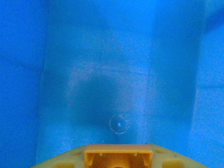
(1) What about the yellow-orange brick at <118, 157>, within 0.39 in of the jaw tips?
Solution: no
